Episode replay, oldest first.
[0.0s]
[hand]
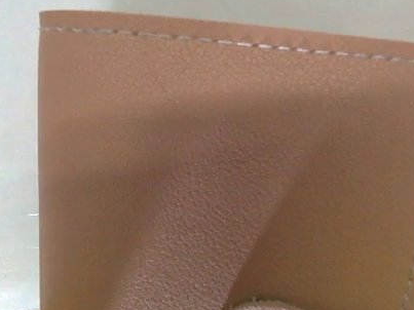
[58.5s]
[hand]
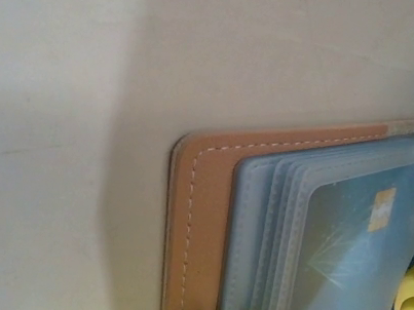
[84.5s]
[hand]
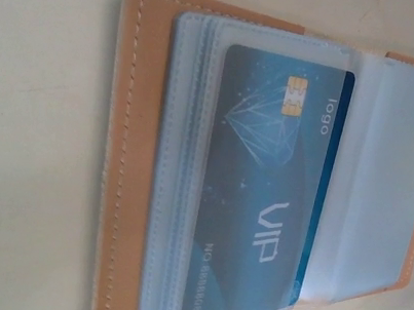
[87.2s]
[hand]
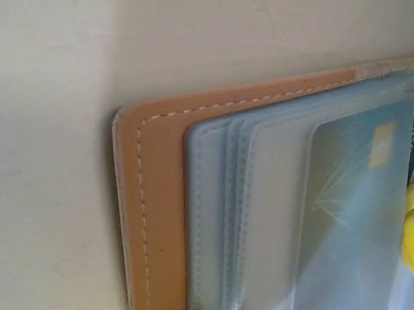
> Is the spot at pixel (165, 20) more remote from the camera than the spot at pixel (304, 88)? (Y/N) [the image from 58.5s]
N
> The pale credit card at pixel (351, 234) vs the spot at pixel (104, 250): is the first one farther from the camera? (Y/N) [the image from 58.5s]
Y
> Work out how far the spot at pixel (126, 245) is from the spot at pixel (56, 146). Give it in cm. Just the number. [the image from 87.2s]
2.3
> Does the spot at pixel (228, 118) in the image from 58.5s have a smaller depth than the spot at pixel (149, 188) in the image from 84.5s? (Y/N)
Y
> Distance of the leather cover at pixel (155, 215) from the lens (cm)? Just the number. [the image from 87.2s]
7.6
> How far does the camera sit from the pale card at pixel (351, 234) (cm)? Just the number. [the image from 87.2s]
10.7
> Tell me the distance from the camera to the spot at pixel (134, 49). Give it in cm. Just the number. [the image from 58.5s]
6.4
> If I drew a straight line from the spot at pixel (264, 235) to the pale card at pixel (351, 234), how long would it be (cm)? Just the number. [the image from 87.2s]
3.3
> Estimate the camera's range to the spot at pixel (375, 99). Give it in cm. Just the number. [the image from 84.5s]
14.4
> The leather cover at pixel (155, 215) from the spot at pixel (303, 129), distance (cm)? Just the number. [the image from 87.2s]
3.5
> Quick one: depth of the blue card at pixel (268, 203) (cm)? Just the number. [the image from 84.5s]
12.5
